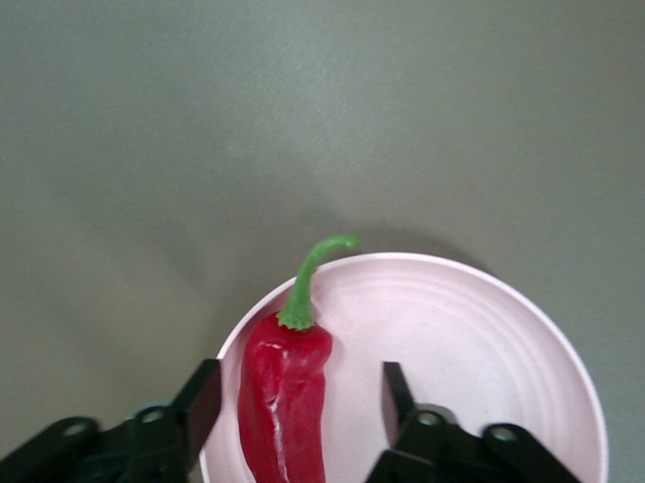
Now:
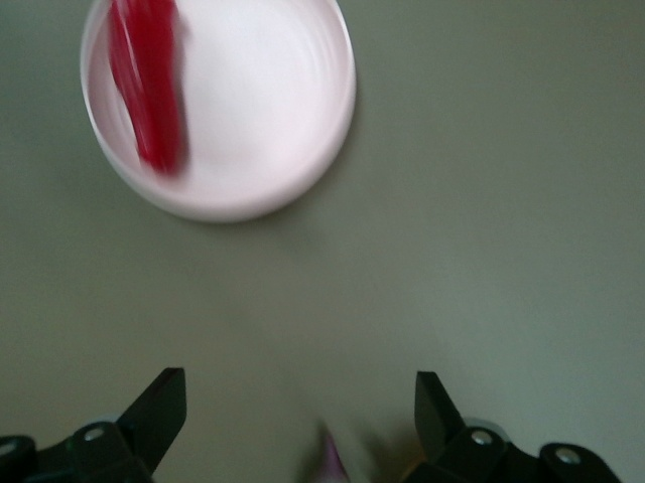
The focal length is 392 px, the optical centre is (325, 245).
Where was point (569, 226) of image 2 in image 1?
out of view
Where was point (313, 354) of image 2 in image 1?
out of view
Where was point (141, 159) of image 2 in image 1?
out of view
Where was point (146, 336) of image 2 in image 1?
out of view
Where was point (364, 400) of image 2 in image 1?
out of view
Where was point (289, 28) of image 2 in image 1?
[491, 376]
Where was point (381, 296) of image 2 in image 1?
out of view
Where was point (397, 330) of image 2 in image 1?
out of view
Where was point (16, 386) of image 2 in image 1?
out of view
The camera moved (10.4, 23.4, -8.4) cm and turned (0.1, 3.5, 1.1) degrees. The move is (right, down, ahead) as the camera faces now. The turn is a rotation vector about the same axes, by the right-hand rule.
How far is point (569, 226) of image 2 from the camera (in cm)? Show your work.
Same point in image 1: out of view, so can't triangulate
Depth by eye ≈ 29.9 cm
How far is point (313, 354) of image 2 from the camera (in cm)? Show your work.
Same point in image 1: out of view, so can't triangulate
Depth by eye ≈ 31.3 cm
